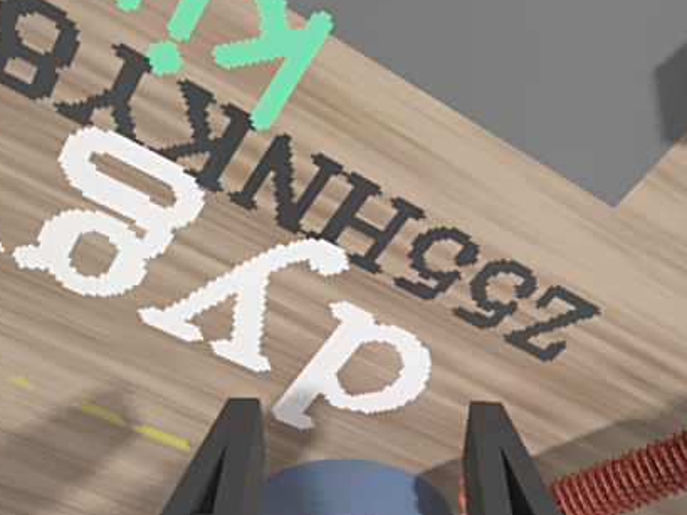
Let me check the distance from the point at (356, 343) to the point at (7, 130). In cm, please. Number only.
6.2
Tell me the distance from the viewpoint to the point at (356, 343). In cm, please. Number only.
14.1
distance camera the bolt near (632, 478)
In cm, please. Number only.
13.8
